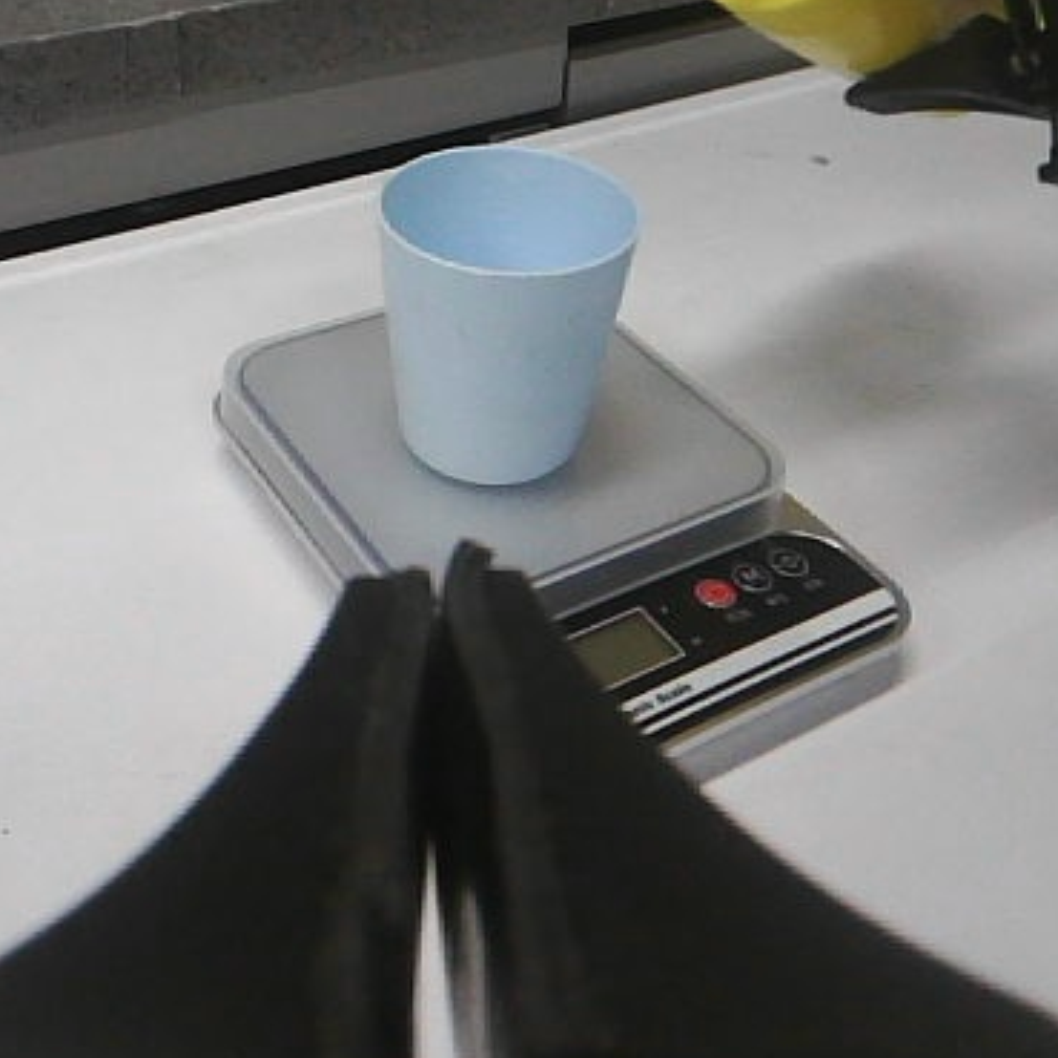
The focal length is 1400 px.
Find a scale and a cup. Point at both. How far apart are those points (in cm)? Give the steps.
Scale: pixel (721, 612), depth ≈ 40.8 cm
Cup: pixel (503, 239), depth ≈ 44.4 cm
Difference in the image plane ≈ 12.7 cm
Depth difference = 44.4 − 40.8 = 3.6 cm
Straight-line distance = √(difference in the image plane² + depth difference²) = √(12.7² + 3.6²) = 13.2 cm
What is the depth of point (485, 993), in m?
0.081
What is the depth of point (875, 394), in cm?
54.2
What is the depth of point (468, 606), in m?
0.114
